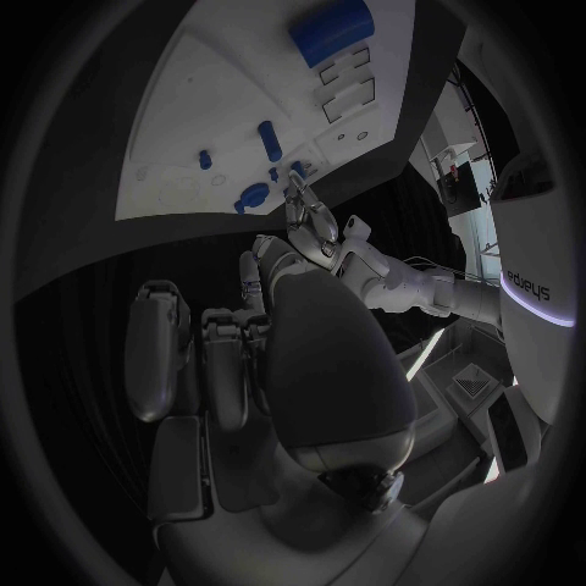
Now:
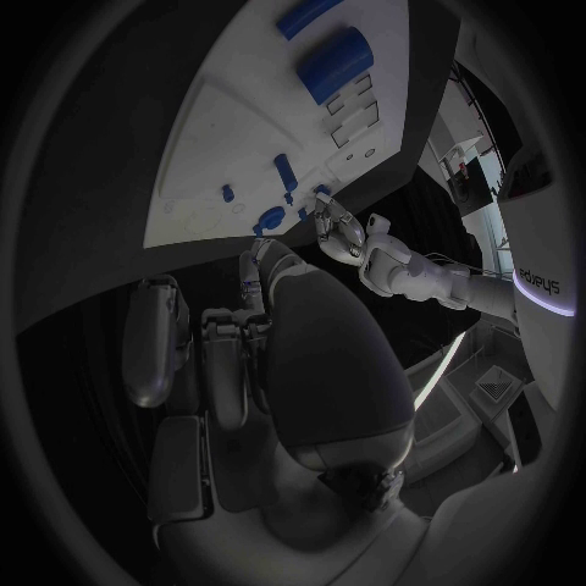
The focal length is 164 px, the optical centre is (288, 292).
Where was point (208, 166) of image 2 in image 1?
[184, 127]
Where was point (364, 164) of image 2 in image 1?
[355, 147]
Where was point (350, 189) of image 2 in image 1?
[339, 174]
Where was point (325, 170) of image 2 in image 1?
[314, 148]
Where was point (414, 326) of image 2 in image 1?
[395, 319]
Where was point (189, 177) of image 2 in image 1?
[163, 139]
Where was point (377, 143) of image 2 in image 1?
[371, 126]
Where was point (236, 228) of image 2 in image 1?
[215, 203]
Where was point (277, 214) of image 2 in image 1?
[261, 191]
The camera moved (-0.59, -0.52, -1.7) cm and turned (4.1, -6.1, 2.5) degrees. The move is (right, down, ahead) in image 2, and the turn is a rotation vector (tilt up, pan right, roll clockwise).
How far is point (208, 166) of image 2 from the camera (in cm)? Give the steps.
Match in image 1: (184, 127)
Lens distortion: too large to triangulate
Depth: about 13.5 cm
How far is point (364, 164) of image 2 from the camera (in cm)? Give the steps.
Match in image 1: (355, 147)
Lens distortion: too large to triangulate
Depth: about 28.2 cm
